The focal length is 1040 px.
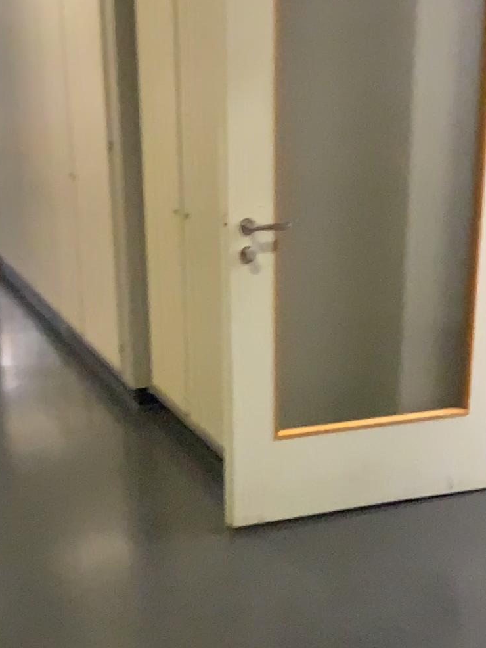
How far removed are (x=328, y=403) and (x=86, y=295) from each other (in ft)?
5.31

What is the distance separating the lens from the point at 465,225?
344 centimetres

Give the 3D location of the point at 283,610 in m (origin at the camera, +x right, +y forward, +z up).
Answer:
(0.11, 2.86, -0.80)

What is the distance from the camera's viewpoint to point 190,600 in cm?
292

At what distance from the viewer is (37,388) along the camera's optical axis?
4.95 m

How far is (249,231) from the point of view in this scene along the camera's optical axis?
3133mm

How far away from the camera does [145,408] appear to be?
446cm

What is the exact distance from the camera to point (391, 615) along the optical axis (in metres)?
2.84

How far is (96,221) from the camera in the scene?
182 inches

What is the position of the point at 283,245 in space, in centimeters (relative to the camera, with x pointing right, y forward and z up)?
(14, 357, 26)

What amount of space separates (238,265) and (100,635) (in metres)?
1.14

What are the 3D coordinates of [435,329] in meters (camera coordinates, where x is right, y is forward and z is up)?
(0.65, 3.52, -0.02)

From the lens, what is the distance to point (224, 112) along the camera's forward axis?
308 centimetres

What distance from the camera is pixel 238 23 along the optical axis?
3.00 m
